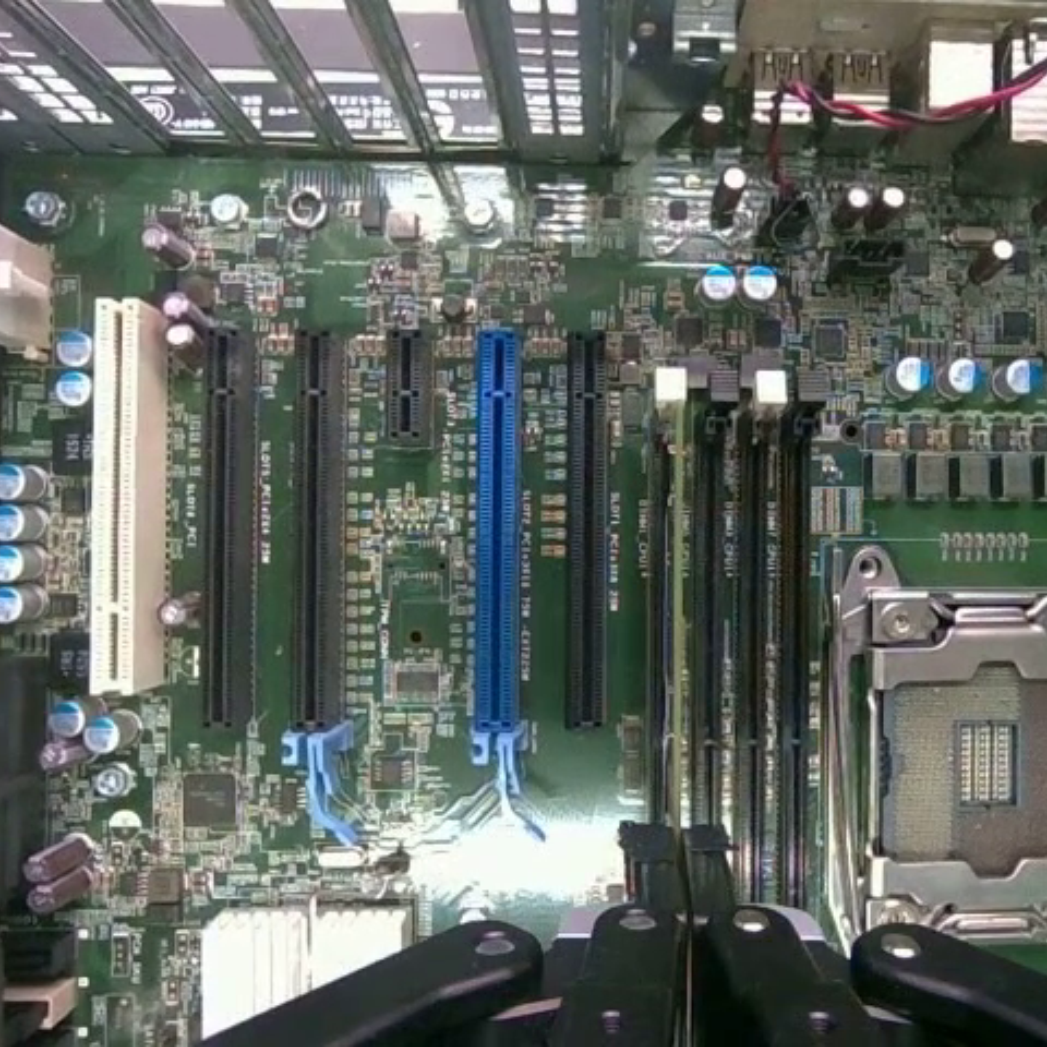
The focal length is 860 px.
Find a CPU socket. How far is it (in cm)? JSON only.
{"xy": [993, 812], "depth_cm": 20.3}
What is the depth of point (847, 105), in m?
0.19
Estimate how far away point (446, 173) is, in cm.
20.2
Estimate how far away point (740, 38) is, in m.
0.18
